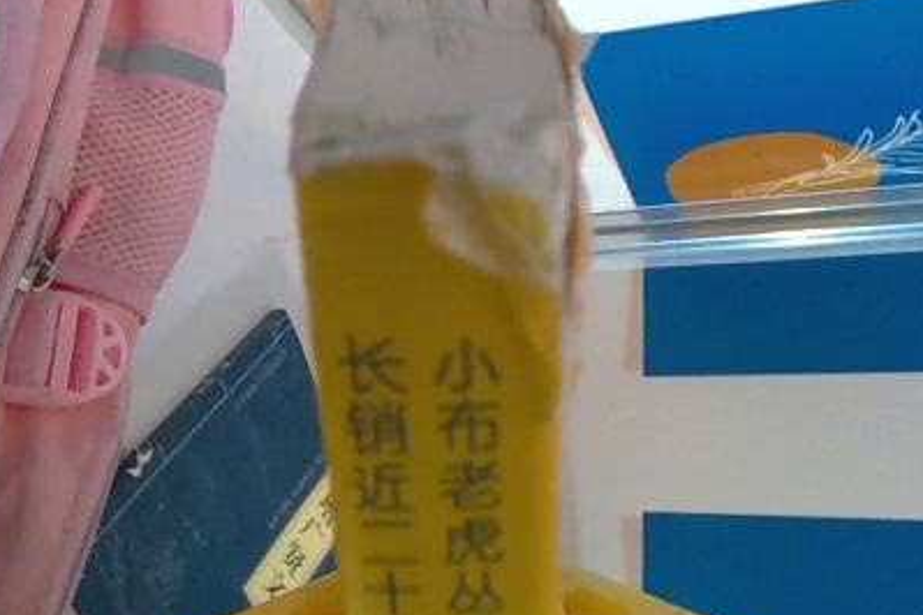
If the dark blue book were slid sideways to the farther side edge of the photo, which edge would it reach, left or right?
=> right
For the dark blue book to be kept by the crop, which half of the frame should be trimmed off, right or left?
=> right
